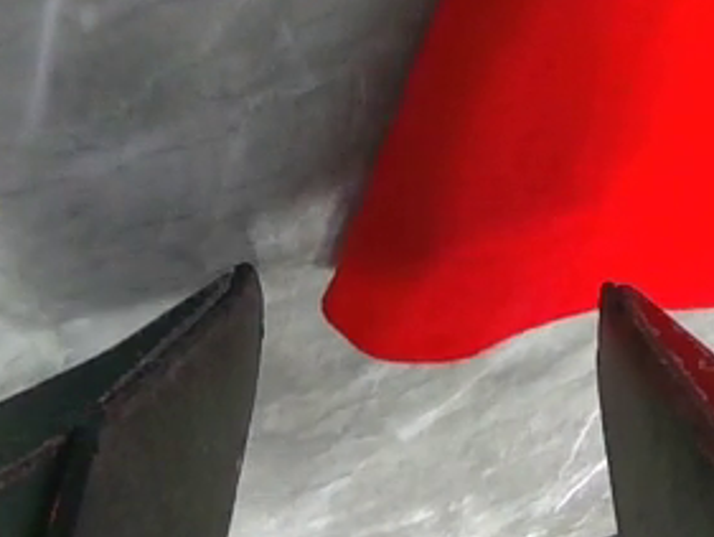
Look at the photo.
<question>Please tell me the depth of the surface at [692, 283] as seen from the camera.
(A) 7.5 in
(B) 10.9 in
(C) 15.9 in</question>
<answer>A</answer>
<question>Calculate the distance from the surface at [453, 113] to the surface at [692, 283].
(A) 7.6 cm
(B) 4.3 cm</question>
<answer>A</answer>
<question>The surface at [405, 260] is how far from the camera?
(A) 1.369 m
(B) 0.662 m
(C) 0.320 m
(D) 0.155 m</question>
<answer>D</answer>
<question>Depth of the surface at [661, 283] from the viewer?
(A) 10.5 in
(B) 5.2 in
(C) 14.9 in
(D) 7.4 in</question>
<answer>D</answer>
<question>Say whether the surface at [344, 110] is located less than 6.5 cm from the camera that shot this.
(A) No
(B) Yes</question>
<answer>A</answer>
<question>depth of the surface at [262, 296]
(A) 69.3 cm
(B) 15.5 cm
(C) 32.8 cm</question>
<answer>B</answer>
